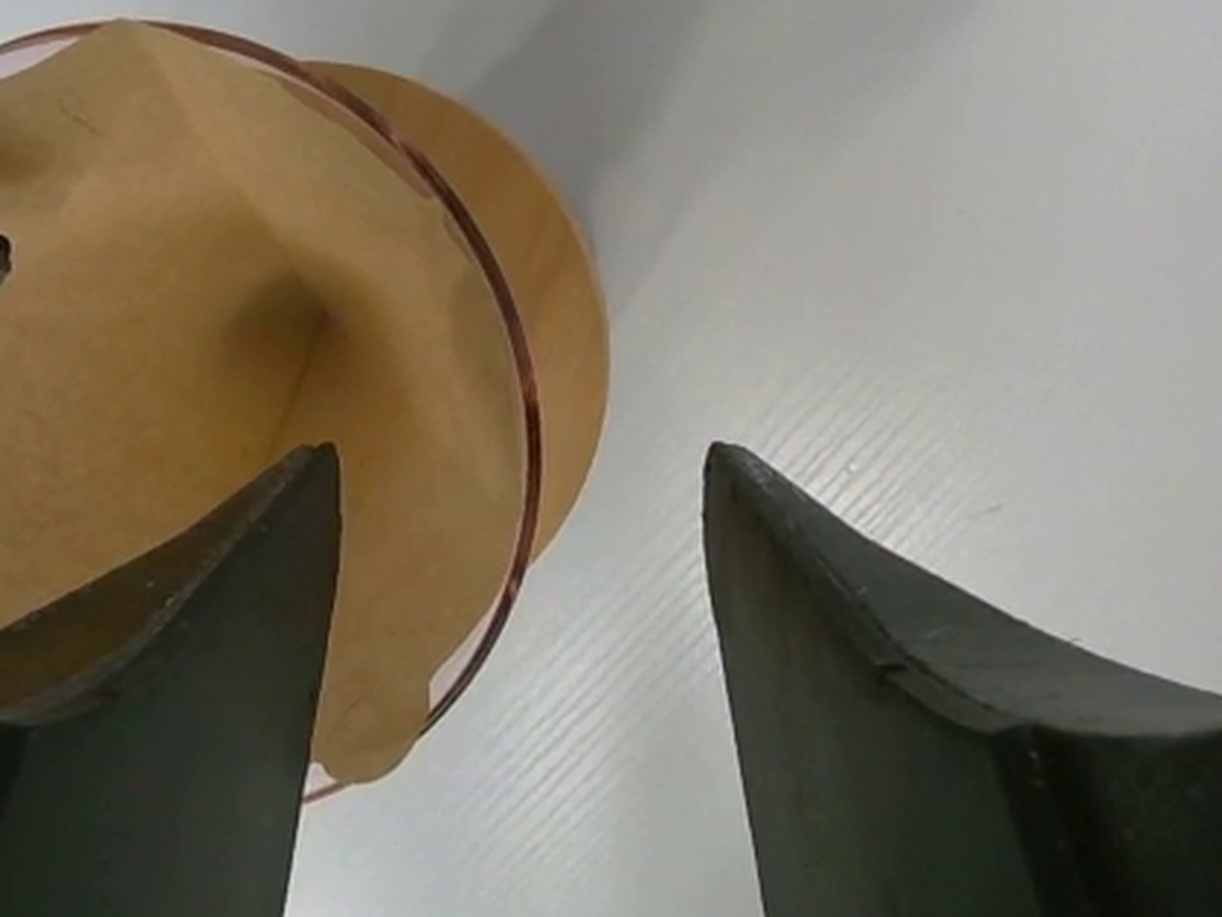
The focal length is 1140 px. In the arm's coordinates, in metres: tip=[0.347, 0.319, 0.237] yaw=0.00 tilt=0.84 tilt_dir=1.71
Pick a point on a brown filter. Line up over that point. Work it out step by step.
Brown filter: at (239, 288)
Spot straight below the gripper: (525, 460)
Gap right in the image: about -0.066 m
Gap up in the image: about 0.023 m
Image right, in the arm's axes = (cos(yaw), sin(yaw)) = (cos(0.00), sin(0.00)) = (1.000, 0.000)
Image up, in the arm's axes = (-sin(yaw), cos(yaw)) = (0.000, 1.000)
Move = gap right * image right + gap up * image up = -0.066 * (1.000, 0.000) + 0.023 * (0.000, 1.000) = (-0.066, 0.023) m
Goal = tip + move = (0.347, 0.319) + (-0.066, 0.023) = (0.281, 0.342) m
Distance to move = sqrt((-0.066)^2 + 0.023^2) = 0.070 m
Lined up to begin with (within 0.02 m)? 0.070 >= 0.02, so no
